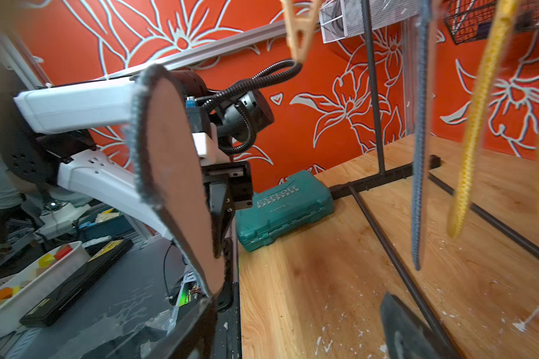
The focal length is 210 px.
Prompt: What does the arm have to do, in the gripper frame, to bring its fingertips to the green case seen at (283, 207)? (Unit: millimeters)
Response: left by 40 mm / down by 189 mm / forward by 381 mm

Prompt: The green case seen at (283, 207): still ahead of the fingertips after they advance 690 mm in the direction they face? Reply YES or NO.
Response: NO

